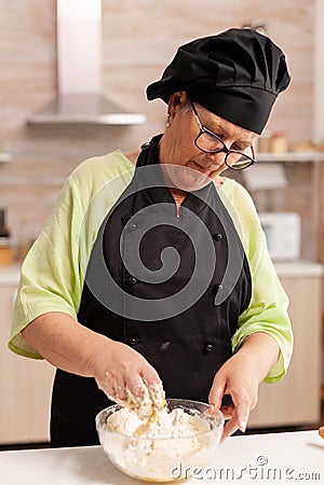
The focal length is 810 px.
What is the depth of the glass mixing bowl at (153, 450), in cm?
127.6
